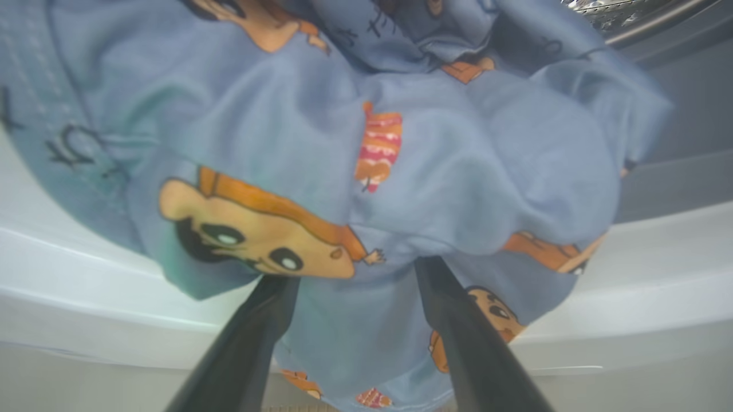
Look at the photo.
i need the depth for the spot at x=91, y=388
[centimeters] 29.0 cm
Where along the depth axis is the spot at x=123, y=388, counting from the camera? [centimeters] 29.4 cm
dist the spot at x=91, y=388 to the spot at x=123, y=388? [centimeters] 3.6 cm
